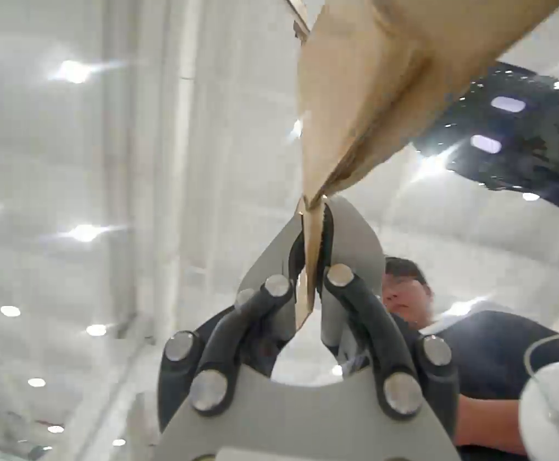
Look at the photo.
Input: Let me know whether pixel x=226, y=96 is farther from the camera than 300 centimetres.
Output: yep
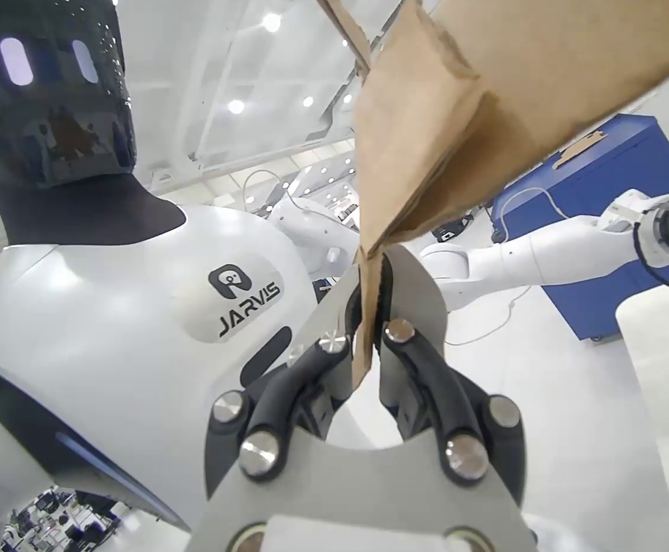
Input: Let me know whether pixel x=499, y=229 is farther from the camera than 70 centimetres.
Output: yep
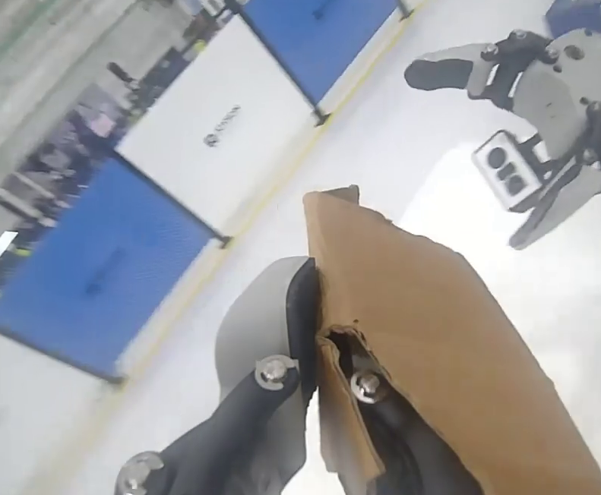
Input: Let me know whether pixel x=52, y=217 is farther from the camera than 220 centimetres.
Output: yep
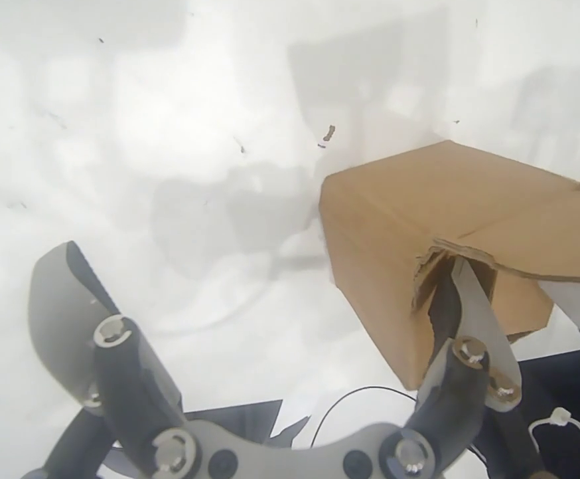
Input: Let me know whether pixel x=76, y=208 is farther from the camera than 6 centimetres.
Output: yep
